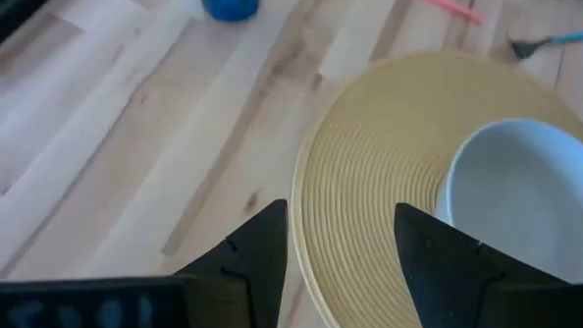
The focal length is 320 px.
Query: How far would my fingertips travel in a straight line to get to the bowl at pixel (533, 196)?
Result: Approximately 0.301 m
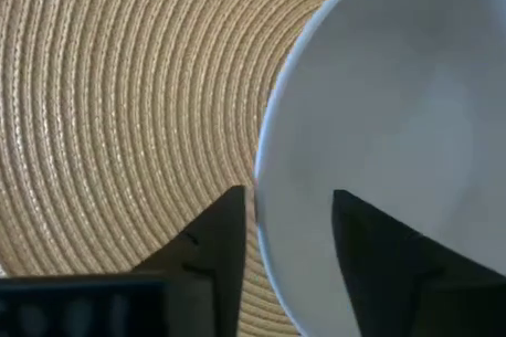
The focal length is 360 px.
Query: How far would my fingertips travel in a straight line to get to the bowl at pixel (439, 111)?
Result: Approximately 0.130 m
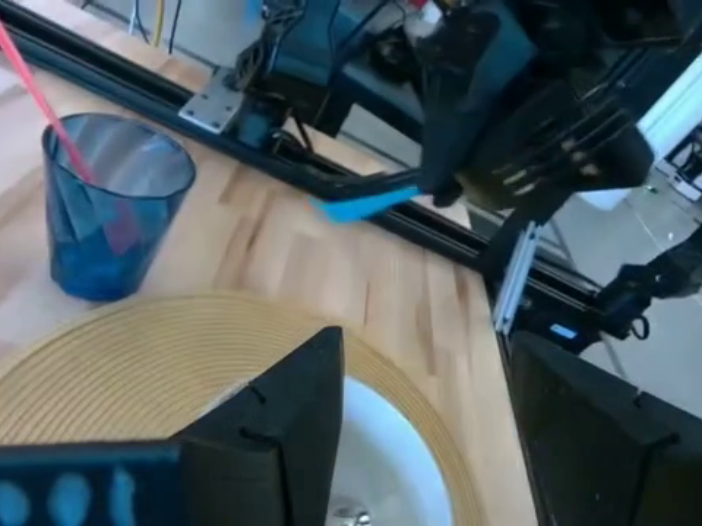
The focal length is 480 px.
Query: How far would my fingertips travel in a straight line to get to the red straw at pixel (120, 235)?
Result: Approximately 0.278 m
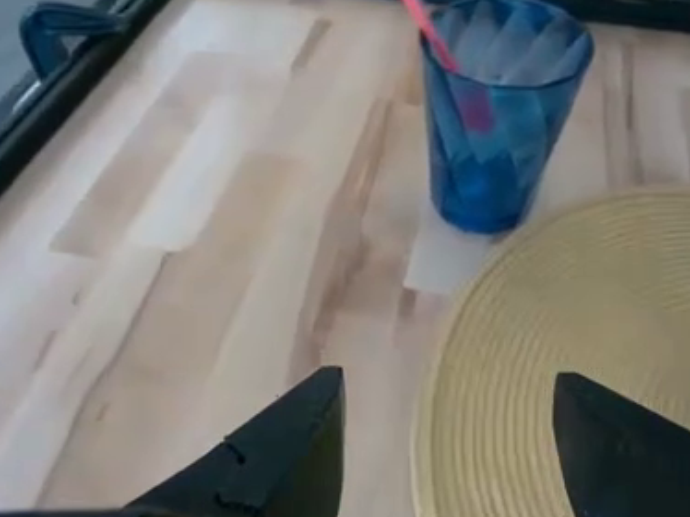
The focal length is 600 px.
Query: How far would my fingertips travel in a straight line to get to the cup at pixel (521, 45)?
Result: Approximately 0.279 m
